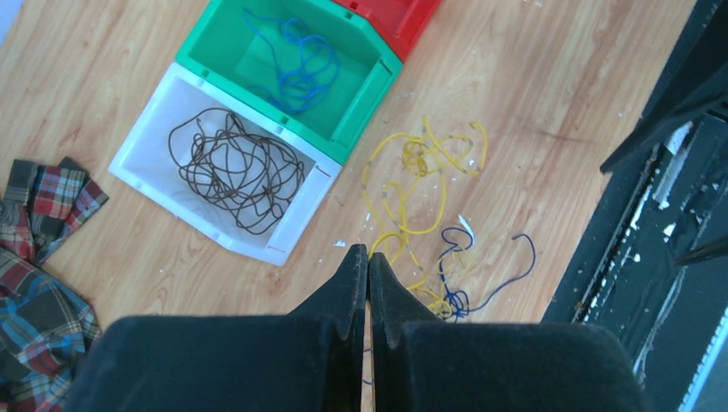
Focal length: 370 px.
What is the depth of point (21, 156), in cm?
43.5
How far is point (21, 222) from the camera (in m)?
0.413
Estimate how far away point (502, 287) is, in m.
0.390
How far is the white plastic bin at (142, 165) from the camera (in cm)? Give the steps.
Physical size ≈ 18.7 cm
Opposite edges: (138, 117), (309, 221)
Apparent size = √((309 − 138)² + (221 − 117)²) = 200 px
Depth = focal length × physical size / apparent size = 370 × 18.7 / 200 = 34.6 cm
